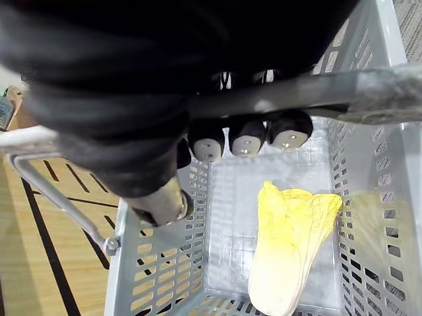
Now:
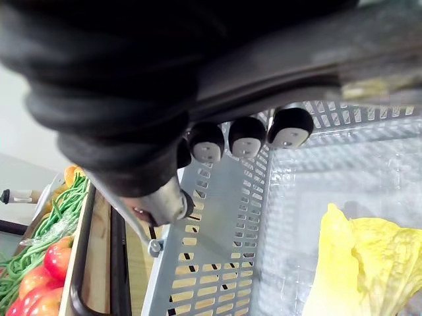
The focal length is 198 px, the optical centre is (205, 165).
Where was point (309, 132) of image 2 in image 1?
on the gripper
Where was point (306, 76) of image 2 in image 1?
on the gripper
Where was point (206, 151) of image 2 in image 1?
on the gripper
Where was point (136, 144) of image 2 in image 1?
on the gripper
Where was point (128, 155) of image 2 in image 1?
on the gripper
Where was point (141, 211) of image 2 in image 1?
on the gripper
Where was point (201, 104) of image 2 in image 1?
on the gripper
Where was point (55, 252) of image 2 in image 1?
out of view
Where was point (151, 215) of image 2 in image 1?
on the gripper
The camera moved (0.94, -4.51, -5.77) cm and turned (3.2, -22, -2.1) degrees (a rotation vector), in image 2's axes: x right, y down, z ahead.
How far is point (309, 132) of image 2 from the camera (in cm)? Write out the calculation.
Match in image 1: it moves with the camera, so can't triangulate
Depth ≈ 8.5 cm
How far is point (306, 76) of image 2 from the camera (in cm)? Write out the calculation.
Match in image 1: it moves with the camera, so can't triangulate
Depth ≈ 6.2 cm
